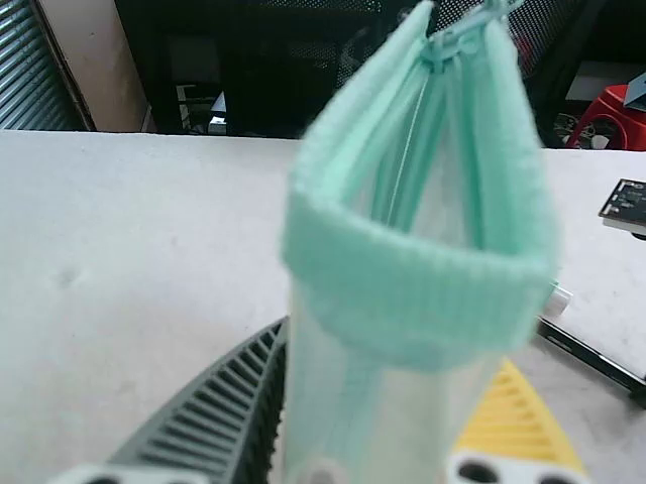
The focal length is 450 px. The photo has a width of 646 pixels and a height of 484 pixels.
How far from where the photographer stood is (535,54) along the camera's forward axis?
57.6 centimetres

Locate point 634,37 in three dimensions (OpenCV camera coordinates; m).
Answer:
(0.964, -0.629, 1.402)

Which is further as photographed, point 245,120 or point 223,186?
point 245,120

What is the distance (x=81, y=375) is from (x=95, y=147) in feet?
0.852

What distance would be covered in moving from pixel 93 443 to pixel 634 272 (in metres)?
0.405

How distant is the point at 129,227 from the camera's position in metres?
0.368

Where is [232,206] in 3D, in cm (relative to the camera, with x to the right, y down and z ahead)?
(-7.9, -3.0, 39.8)

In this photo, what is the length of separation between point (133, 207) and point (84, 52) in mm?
730

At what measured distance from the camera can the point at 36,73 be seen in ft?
2.794

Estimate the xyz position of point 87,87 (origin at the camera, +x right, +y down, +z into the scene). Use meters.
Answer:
(-0.479, -0.312, 0.930)

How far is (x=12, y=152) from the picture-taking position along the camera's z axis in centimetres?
43.0

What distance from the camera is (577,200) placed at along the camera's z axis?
44.5cm

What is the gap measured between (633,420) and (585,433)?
0.113 feet

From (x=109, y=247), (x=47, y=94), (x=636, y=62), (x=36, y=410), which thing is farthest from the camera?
(x=636, y=62)

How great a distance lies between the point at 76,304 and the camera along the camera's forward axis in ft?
1.009

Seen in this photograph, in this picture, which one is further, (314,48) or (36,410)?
(314,48)

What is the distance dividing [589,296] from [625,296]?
2.9 cm

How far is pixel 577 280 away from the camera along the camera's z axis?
36.1cm

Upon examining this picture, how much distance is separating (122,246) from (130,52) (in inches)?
40.74

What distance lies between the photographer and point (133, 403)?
25.8cm

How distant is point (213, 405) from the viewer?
9.4 cm

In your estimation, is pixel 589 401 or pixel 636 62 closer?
pixel 589 401

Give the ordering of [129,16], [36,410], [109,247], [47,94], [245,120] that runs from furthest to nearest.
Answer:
1. [129,16]
2. [47,94]
3. [245,120]
4. [109,247]
5. [36,410]
